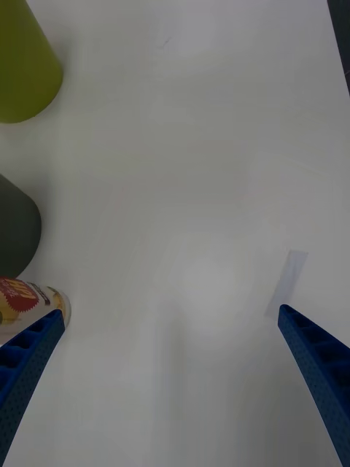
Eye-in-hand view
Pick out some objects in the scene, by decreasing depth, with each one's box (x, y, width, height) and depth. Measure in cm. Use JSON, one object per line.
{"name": "olive green cup", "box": [0, 0, 63, 123], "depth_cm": 42.4}
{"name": "white labeled can", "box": [0, 277, 71, 67], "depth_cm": 28.6}

